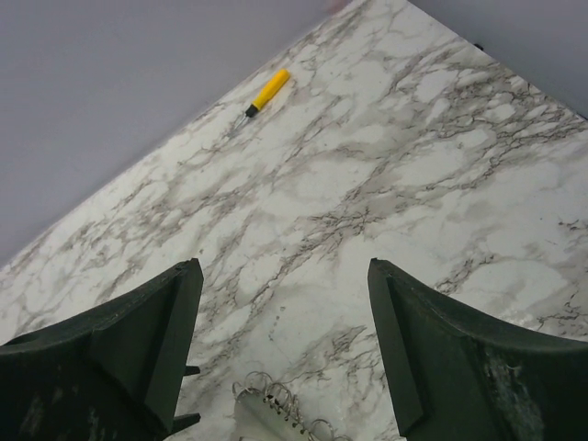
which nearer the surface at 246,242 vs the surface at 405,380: the surface at 405,380
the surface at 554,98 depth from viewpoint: 15.1 inches
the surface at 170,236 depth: 22.2 inches
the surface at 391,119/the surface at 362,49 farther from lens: the surface at 362,49
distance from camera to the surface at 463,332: 2.9 inches
